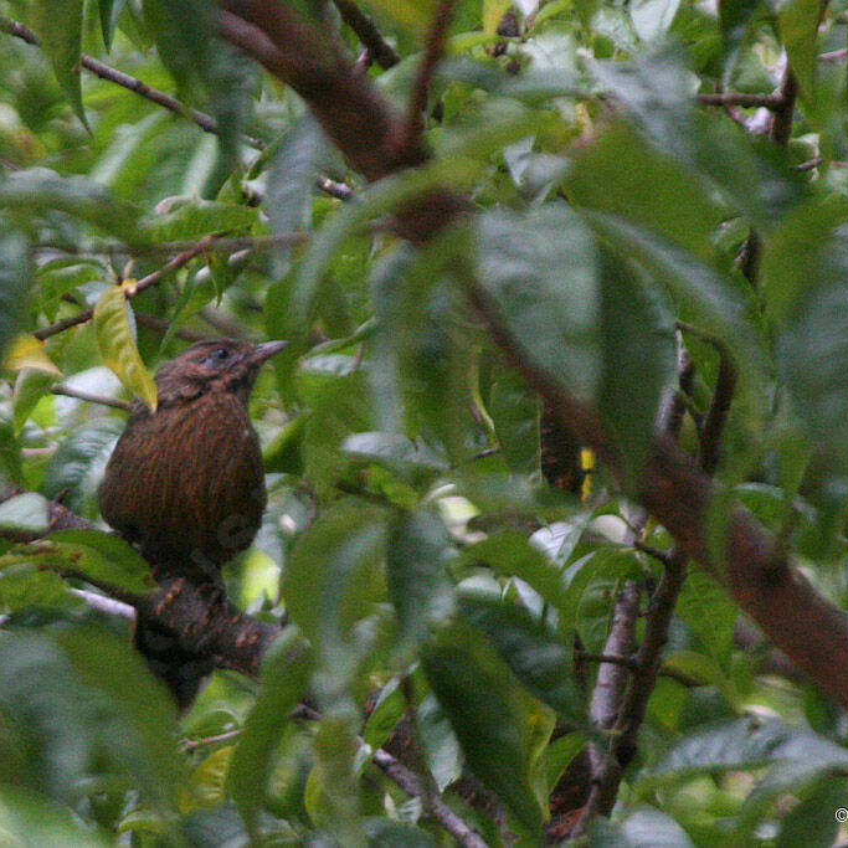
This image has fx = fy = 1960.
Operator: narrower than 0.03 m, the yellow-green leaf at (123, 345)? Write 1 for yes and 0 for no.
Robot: 1
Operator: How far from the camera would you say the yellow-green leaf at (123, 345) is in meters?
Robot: 0.945
